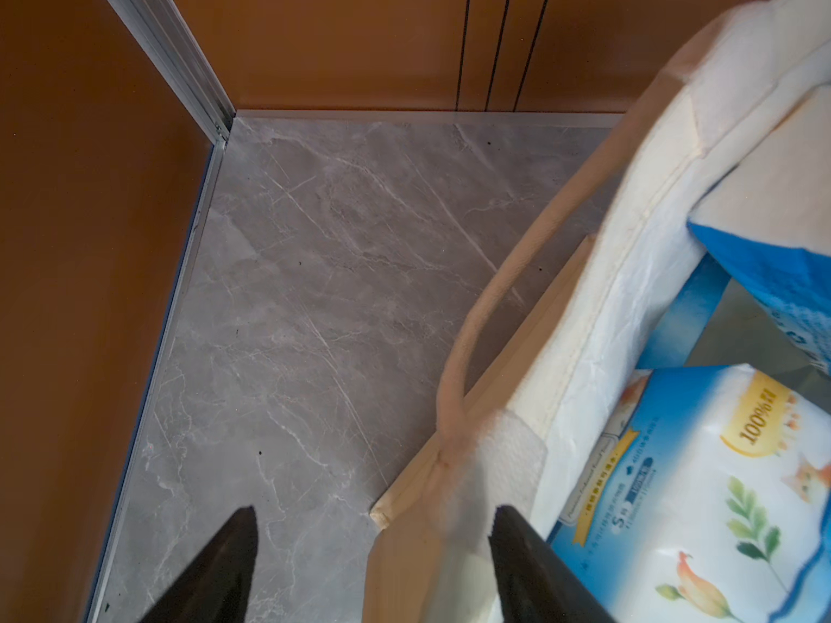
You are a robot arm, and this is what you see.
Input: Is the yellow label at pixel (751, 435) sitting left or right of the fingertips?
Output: Confirmed: right.
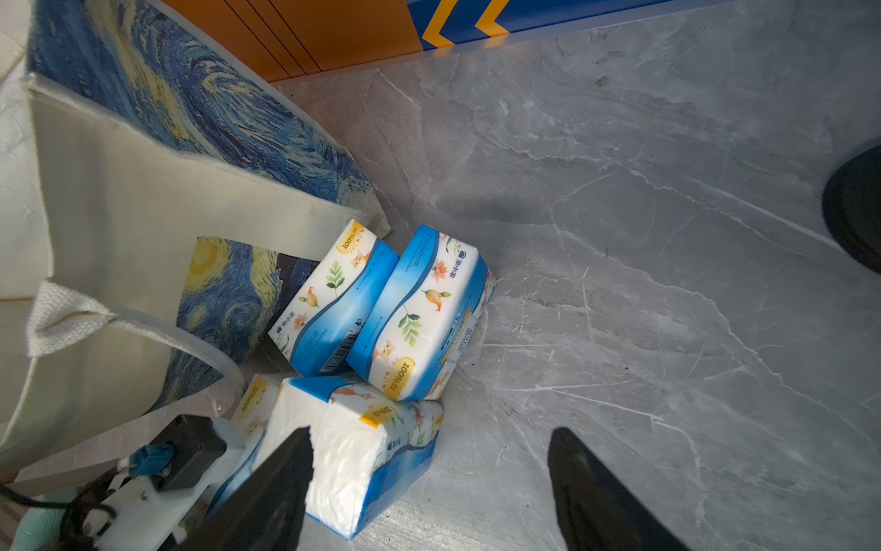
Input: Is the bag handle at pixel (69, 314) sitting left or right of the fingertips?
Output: Confirmed: left.
